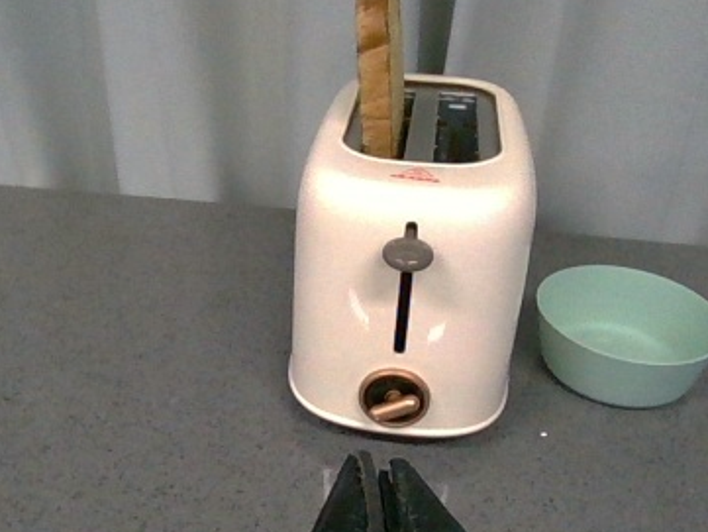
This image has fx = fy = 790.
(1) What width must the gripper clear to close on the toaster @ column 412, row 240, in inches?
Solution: 4.7 in
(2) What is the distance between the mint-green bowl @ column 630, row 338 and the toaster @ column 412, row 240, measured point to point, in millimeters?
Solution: 268 mm
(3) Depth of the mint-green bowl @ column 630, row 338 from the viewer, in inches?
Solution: 22.1 in
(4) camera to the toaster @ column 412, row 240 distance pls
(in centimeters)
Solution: 37.2 cm
